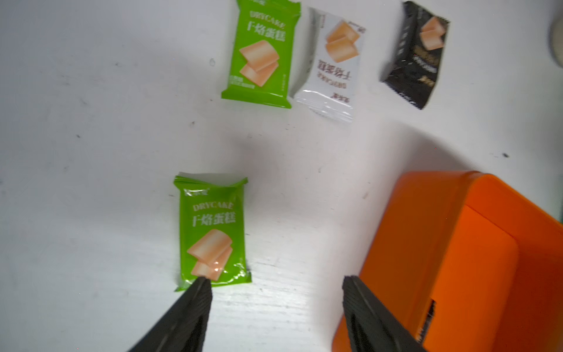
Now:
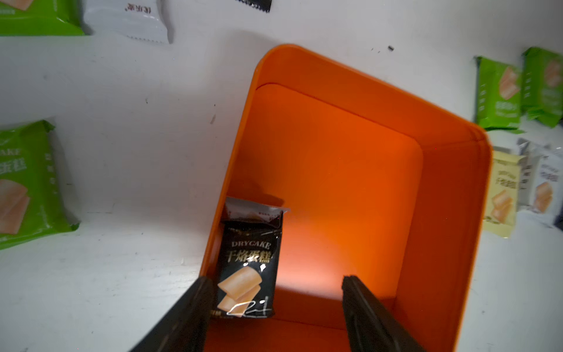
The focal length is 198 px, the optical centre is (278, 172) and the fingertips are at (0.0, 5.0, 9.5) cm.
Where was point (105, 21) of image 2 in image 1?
[308, 101]
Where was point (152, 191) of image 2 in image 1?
[308, 251]
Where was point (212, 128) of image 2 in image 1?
[364, 203]
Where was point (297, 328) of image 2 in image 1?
out of view
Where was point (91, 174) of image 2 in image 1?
[266, 229]
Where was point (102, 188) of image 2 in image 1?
[272, 243]
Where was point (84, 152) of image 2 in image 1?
[264, 208]
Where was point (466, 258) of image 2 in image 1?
out of view
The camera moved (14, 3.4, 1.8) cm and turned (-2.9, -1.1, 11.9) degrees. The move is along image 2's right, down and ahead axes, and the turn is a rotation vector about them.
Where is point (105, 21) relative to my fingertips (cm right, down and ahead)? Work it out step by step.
In image 1: (308, 101)
Lens distortion: small
With the camera's turn undone = (308, 101) rotated by (2.9, 1.1, -11.9) degrees = (296, 84)
Shift in x = 296 - 105 = 191 px
Pixels from centre = 296 - 278 = 18 px
Depth = (focal length * move right - pixels from centre * move ahead) / shift = (198 * 14 - 18 * 1.8) / 191 = (2772 - 32.4) / 191 = 2739.6 / 191 = 14.3 cm
Right of the camera ≈ -12.6 cm
Down from the camera ≈ -10.3 cm
Offset = (right, down, depth) - fingertips = (-12.6, -10.3, 14.3) - (0.0, 5.0, 9.5) = (-12.6, -15.3, 4.8) cm
Between the fingers? no
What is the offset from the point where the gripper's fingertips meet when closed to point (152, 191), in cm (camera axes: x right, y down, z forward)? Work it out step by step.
In image 1: (308, 251)
Lens distortion: small
With the camera's turn undone = (308, 251) rotated by (2.9, 1.1, -11.9) degrees = (326, 232)
Shift in x = 326 - 152 = 174 px
Pixels from centre = 326 - 278 = 48 px
Depth = (focal length * move right - pixels from centre * move ahead) / shift = (198 * 14 - 48 * 1.8) / 174 = (2772 - 86.4) / 174 = 2685.6 / 174 = 15.4 cm
Right of the camera = (x - centre x) * depth / focal length = (152 - 278) * 15.4 / 198 = -9.8 cm
Down from the camera = (y - centre y) * depth / focal length = (191 - 172) * 15.4 / 198 = 1.5 cm
Offset = (right, down, depth) - fingertips = (-9.8, 1.5, 15.4) - (0.0, 5.0, 9.5) = (-9.8, -3.5, 5.9) cm
Between the fingers? no
